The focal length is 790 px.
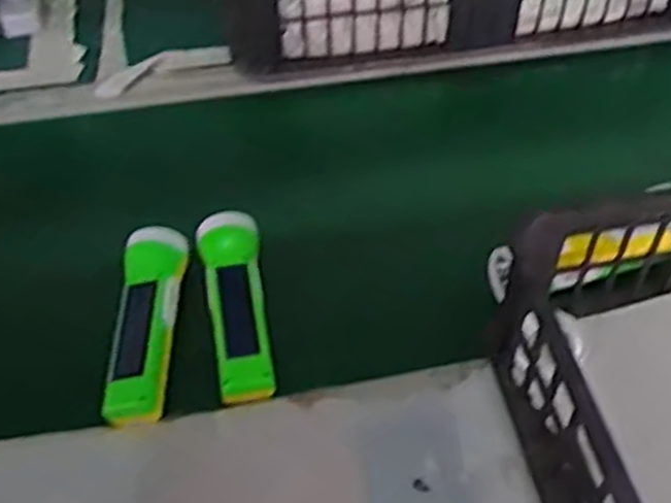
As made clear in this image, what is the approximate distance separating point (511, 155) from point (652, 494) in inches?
21.94

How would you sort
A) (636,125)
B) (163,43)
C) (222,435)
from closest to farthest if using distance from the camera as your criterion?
(222,435), (163,43), (636,125)

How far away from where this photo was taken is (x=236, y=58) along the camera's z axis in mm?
896

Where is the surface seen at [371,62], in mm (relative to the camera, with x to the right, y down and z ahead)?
(41, -216, 900)

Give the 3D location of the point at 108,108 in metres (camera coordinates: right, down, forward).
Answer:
(-0.242, -0.153, 0.854)

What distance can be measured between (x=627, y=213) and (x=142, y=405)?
392mm

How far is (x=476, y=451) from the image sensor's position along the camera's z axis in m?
0.588

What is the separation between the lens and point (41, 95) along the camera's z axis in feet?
2.826

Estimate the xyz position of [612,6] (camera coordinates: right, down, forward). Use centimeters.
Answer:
(32.8, -29.0, 91.9)

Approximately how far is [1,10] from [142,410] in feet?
1.744

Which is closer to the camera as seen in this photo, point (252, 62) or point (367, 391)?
point (367, 391)

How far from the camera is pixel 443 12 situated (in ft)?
2.876

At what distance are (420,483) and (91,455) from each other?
236mm

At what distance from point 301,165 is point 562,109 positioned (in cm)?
34.7

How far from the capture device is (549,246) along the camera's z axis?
585 millimetres

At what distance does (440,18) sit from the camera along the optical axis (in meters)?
0.879

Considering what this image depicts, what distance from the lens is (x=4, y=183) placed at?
0.842 metres

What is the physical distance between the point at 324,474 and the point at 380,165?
482 mm

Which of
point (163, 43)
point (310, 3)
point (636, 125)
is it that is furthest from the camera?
point (636, 125)

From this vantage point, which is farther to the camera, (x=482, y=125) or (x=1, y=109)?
(x=482, y=125)

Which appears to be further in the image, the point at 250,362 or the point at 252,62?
the point at 252,62

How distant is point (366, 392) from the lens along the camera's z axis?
0.624m

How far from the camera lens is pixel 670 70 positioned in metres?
1.005
